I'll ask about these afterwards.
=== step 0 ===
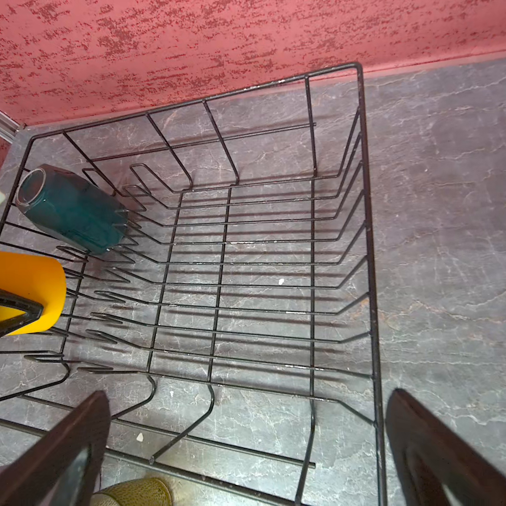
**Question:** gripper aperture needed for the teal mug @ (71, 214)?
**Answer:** 7.6 cm.

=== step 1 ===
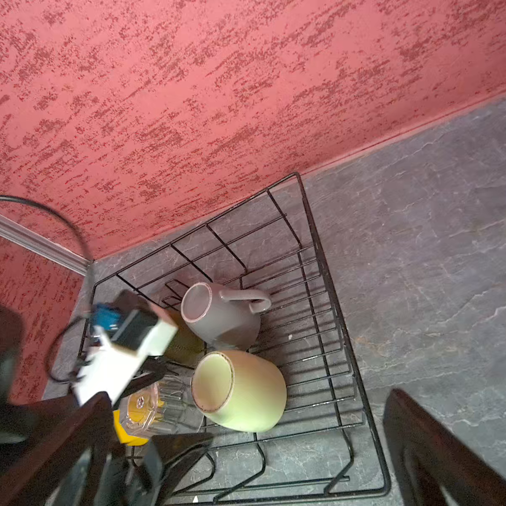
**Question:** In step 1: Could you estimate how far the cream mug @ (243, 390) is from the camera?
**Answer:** 29.8 cm.

